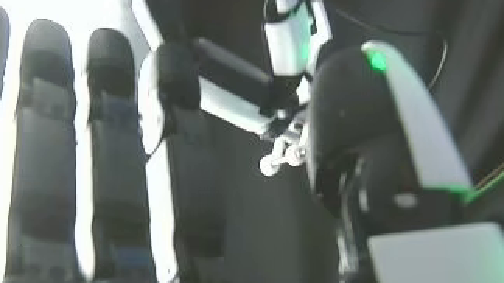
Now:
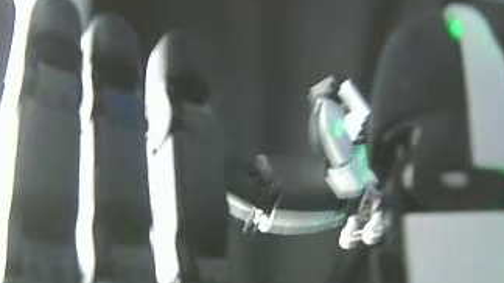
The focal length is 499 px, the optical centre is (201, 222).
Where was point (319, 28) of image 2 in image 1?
[377, 28]
